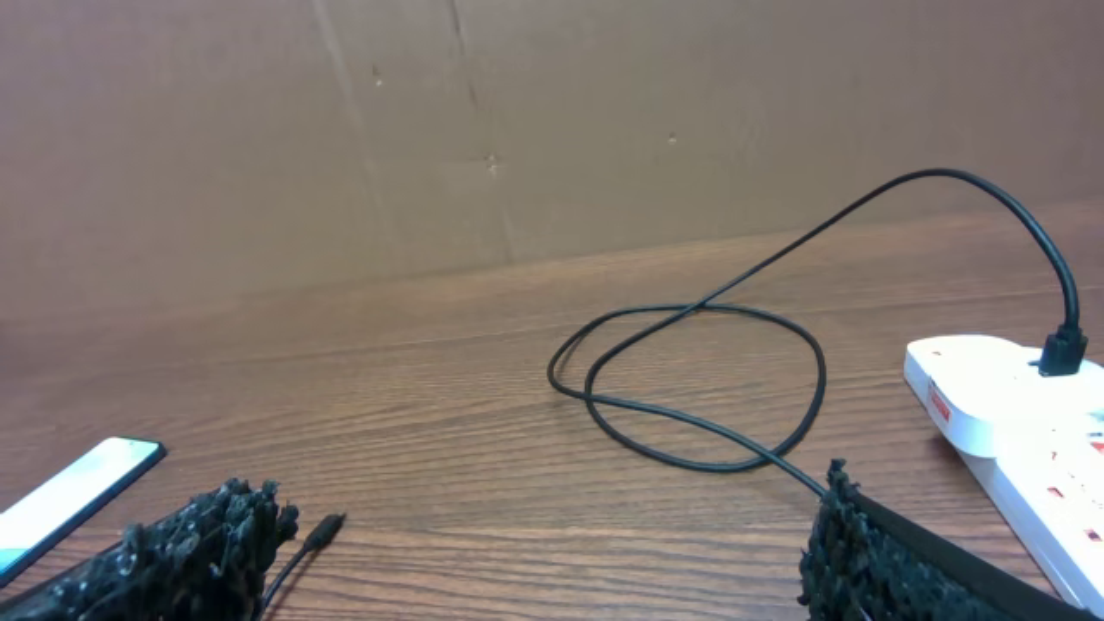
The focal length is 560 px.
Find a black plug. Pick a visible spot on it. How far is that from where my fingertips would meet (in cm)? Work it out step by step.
Where the fingertips would meet: pixel (545, 513), depth ≈ 9.5 cm
Black plug: pixel (1063, 351), depth ≈ 26.7 cm
Forward = object depth - fingertip depth = 26.7 - 9.5 = 17.2 cm
Right of the fingertips ≈ 24.9 cm
Down from the fingertips ≈ -1.4 cm
Total distance = sqrt(forward^2 + right^2 + down^2) = sqrt(17.2^2 + 24.9^2 + (-1.4)^2) = 30.3 cm
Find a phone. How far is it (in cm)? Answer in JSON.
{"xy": [81, 489], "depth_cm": 41.7}
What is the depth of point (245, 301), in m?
0.724
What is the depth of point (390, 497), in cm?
35.9
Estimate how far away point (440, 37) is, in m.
0.556
